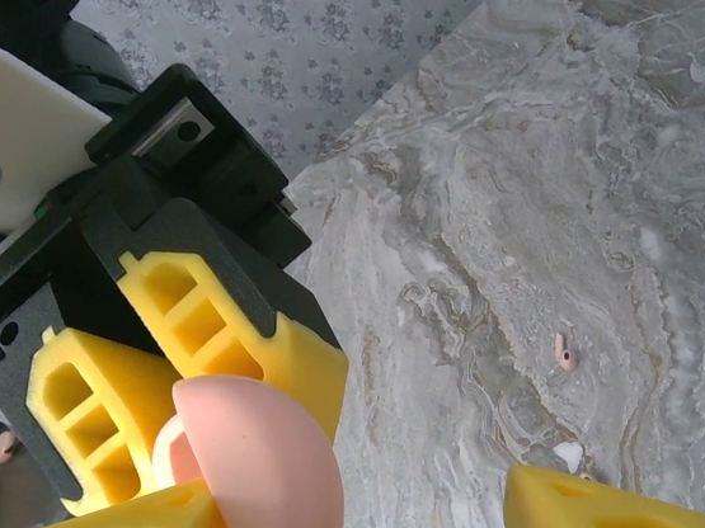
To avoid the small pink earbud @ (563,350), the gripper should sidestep left.
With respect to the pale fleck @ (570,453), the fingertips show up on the left side of the frame.
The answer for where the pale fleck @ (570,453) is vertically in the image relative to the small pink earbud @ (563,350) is down.
